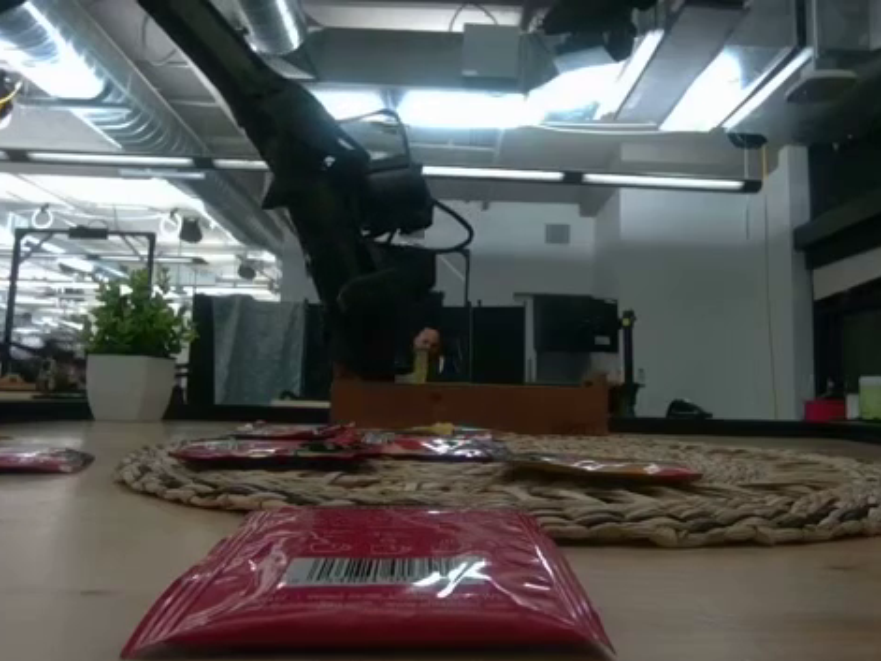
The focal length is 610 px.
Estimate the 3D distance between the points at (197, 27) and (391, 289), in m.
0.27
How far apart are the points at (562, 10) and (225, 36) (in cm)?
28.5
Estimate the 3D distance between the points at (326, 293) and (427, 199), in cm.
14.0
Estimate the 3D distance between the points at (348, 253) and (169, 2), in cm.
24.3
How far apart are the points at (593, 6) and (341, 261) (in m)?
0.30
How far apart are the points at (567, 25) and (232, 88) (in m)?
0.29
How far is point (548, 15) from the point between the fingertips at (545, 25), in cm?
0.8
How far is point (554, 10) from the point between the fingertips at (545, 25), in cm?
1.4
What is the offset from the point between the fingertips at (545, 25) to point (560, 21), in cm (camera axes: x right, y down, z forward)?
1.2, 0.1, -0.8
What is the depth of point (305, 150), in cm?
53.2
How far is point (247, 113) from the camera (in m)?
0.53
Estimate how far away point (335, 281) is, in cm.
53.4
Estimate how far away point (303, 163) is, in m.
0.54
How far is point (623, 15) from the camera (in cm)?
53.5
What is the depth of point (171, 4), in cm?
49.1
